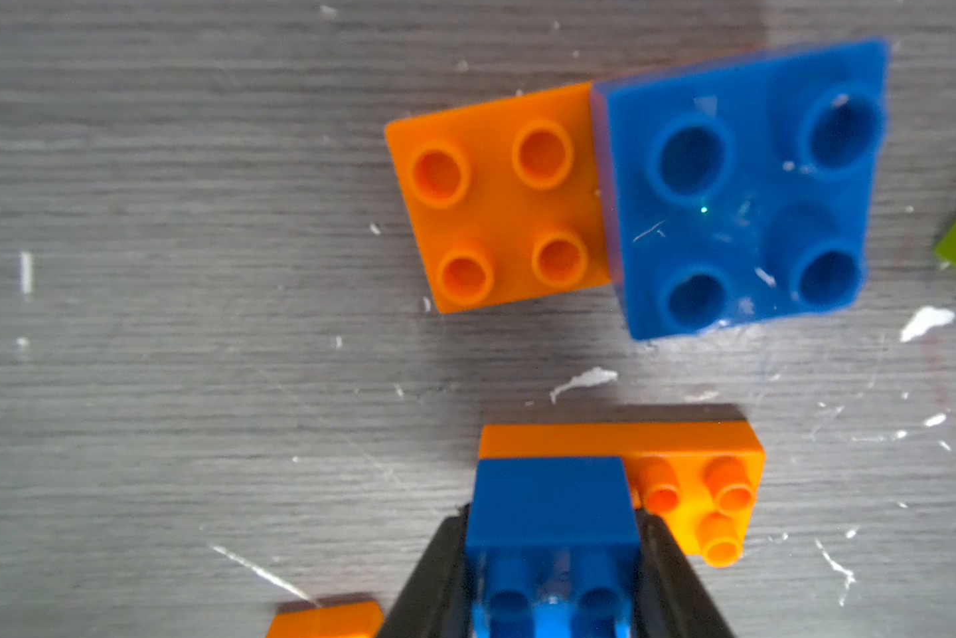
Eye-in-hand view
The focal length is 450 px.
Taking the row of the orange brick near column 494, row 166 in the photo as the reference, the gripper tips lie below it.
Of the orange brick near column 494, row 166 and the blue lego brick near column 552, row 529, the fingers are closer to the blue lego brick.
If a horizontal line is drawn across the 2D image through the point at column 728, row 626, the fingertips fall above it.
